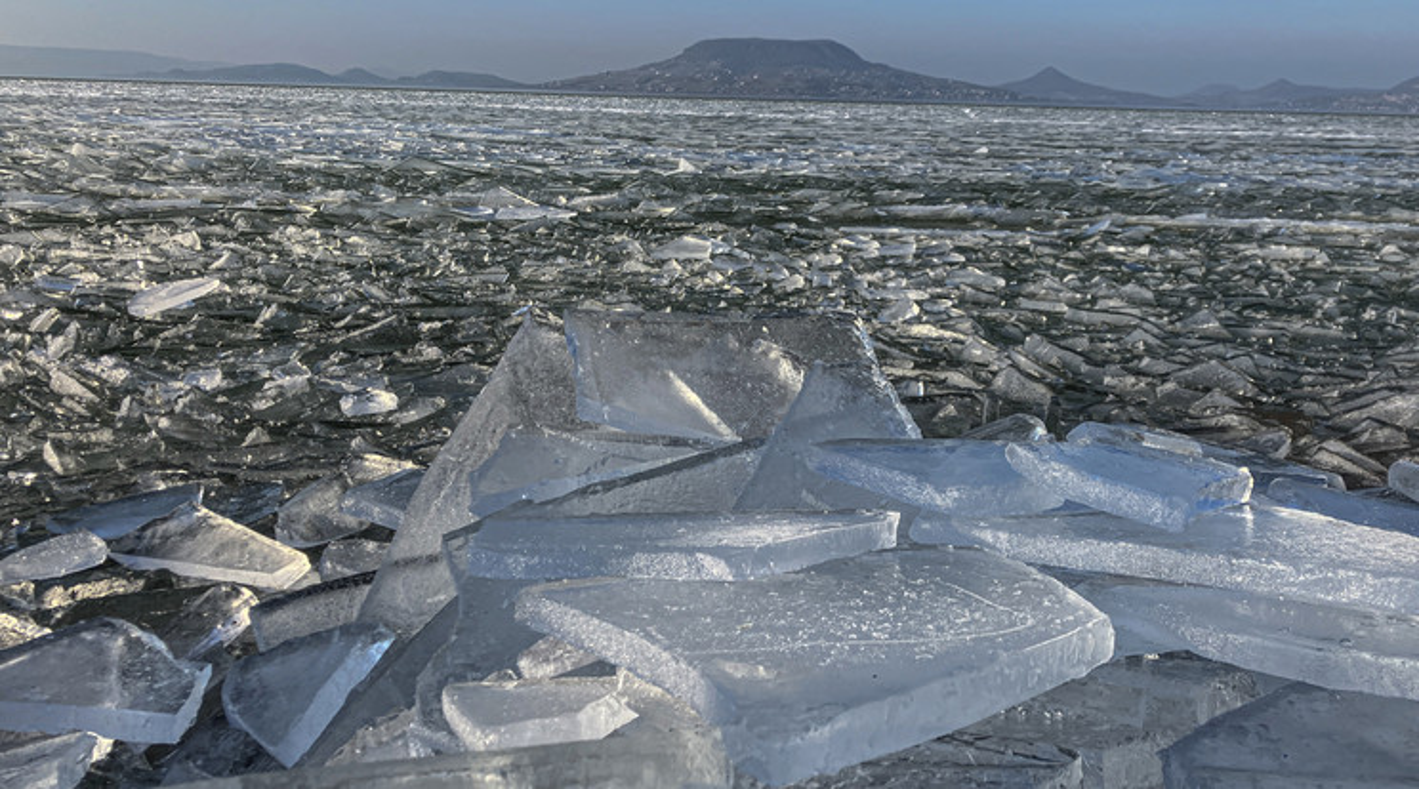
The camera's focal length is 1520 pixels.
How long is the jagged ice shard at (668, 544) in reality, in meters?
about 0.41m
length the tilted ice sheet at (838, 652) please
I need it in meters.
about 0.49m
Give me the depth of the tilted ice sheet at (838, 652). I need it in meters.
about 1.25m
